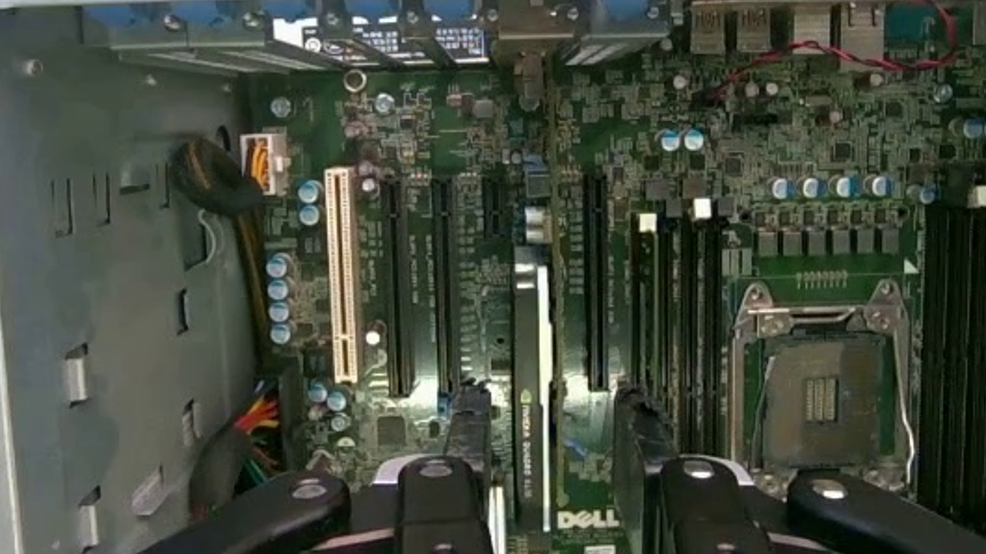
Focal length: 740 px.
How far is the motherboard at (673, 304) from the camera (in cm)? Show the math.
Actual size ≈ 27.3 cm
Edges: (273, 342), (926, 281)
Size in the image = sqrt((926 - 273)^2 + (342 - 281)^2) = 656 px
Depth = focal length * actual size / size in the image = 740 * 27.3 / 656 = 30.8 cm
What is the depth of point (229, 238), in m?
0.285
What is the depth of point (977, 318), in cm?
30.5
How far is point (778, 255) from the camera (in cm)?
30.3
